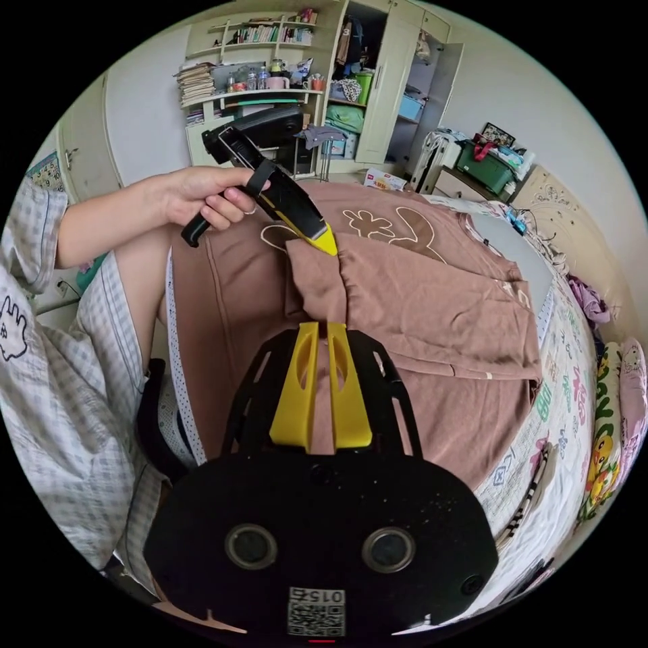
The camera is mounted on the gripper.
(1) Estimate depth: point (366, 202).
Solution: 440 mm
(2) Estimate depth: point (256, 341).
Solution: 214 mm
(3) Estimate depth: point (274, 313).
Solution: 232 mm
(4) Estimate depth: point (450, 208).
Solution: 574 mm
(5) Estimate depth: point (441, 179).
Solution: 1472 mm
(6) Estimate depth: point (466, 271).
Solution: 365 mm
